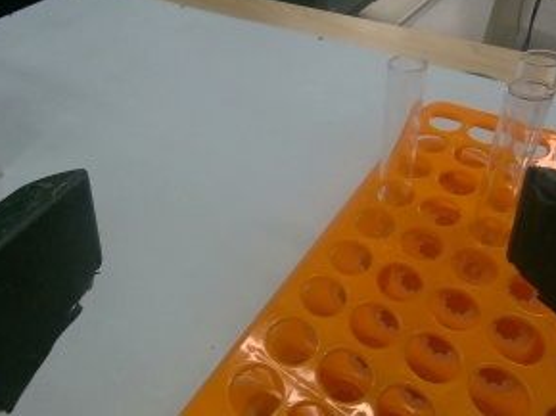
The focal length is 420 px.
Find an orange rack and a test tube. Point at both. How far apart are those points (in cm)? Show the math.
Orange rack: pixel (405, 326), depth ≈ 15.6 cm
Test tube: pixel (405, 66), depth ≈ 16.2 cm
Difference across the image ≈ 10.0 cm
Depth difference = 16.2 − 15.6 = 0.6 cm
Distance = √(difference across the image² + depth difference²) = √(10.0² + 0.6²) = 10.0 cm
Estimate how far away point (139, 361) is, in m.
0.20
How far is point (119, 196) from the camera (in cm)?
28.8
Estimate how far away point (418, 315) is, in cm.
15.9
